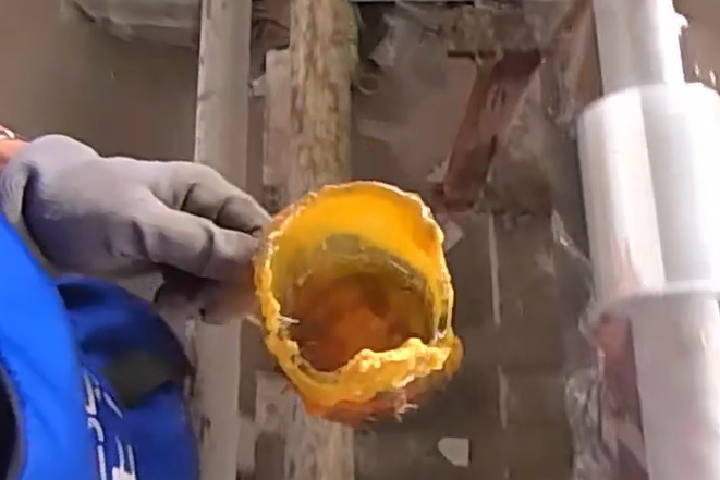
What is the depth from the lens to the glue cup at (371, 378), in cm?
34.9
